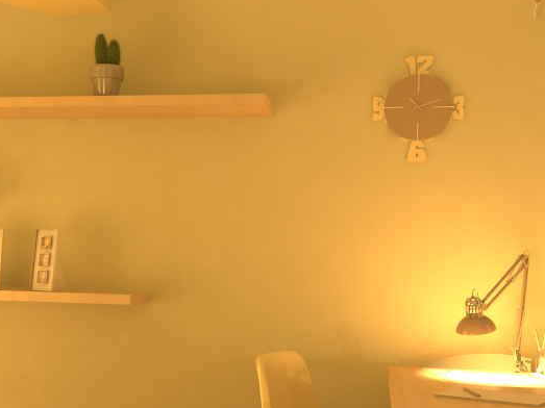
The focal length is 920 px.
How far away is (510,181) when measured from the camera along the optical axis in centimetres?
382

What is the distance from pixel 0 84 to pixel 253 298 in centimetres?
149

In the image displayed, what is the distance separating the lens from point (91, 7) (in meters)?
3.83

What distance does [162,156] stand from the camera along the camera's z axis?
13.1ft

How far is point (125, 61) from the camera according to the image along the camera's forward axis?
4.04 metres

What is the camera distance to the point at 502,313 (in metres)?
3.78

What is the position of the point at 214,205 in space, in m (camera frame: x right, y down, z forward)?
(-0.25, 0.01, 3.94)

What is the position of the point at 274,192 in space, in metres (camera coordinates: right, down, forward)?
(0.01, -0.05, 3.92)

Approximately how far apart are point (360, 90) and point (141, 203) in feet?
3.40

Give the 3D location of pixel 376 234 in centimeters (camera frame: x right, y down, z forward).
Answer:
(42, 13, 386)

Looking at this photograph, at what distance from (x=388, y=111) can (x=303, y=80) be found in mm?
374

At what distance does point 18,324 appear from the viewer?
3.99 m

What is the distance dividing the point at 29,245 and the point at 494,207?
1974 mm

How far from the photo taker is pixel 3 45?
4.10 m

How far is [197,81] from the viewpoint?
13.1ft

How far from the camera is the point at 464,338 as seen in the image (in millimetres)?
3787

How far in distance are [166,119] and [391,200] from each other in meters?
1.01

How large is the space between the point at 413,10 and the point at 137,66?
46.3 inches
